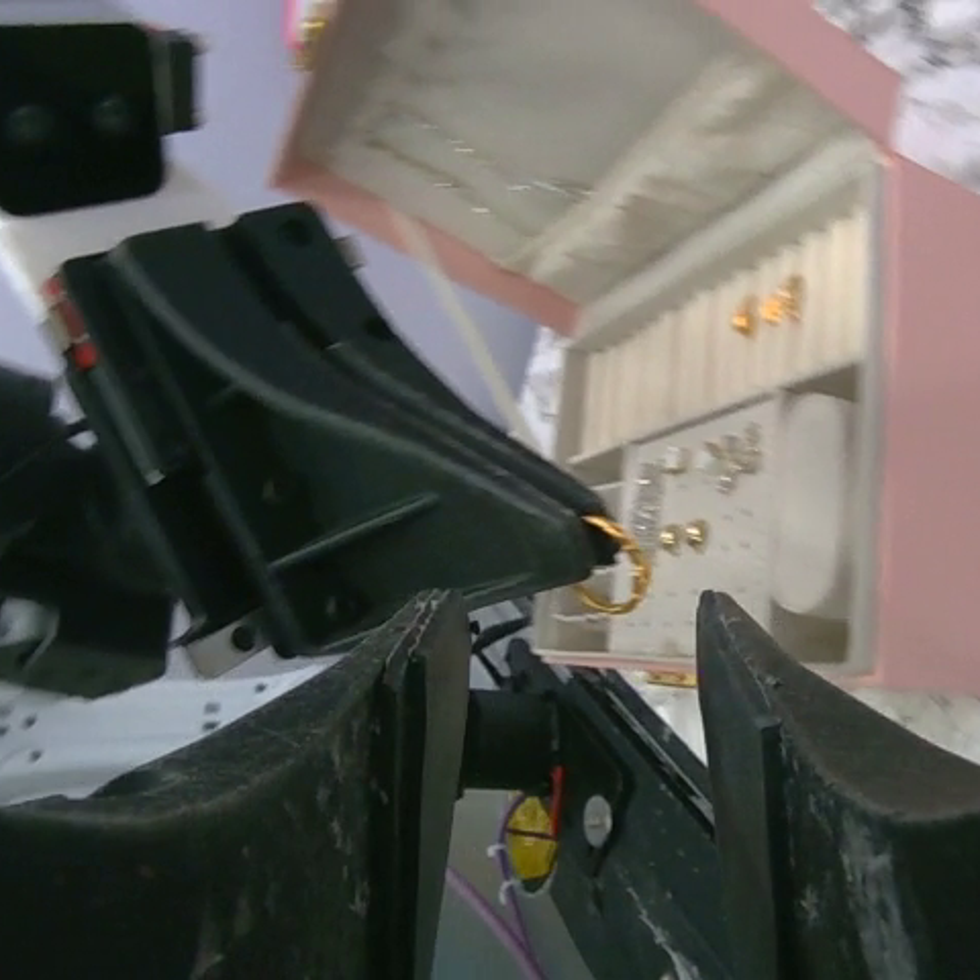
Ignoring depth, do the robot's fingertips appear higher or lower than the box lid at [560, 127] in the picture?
Lower.
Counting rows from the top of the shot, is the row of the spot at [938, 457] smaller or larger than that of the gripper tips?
Smaller.
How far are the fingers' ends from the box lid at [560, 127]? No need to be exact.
About 26cm.
